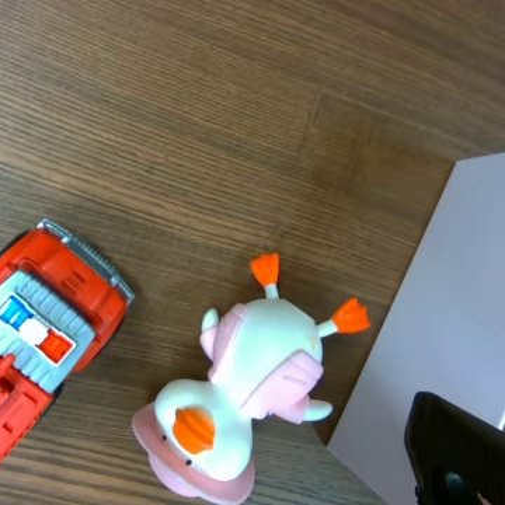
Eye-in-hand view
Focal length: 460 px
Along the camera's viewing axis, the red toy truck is 160 millimetres out.
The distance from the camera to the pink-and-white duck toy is 207 millimetres.
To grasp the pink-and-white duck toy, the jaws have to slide right.
